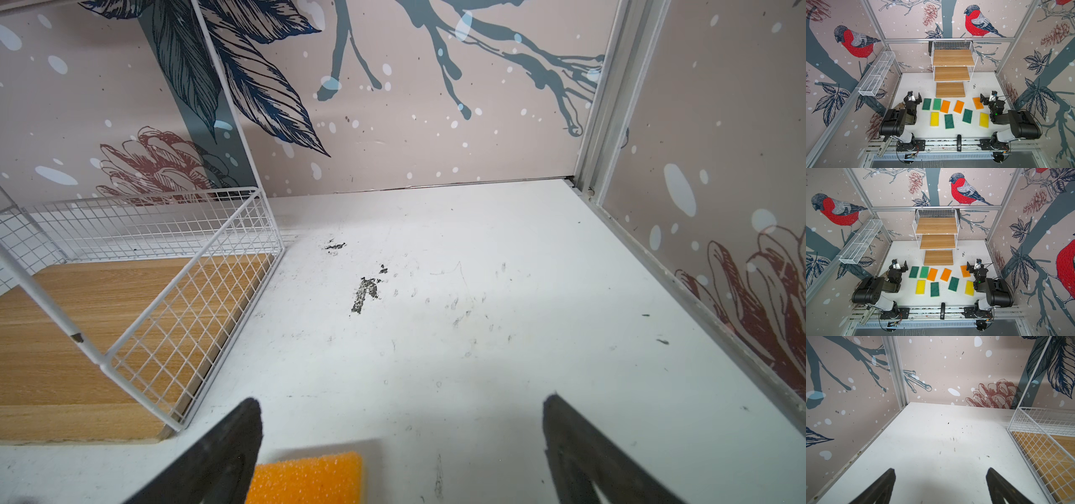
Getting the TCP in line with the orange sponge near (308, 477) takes 5 centimetres left and 9 centimetres down.
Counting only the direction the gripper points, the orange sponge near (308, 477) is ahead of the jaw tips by 3 centimetres.
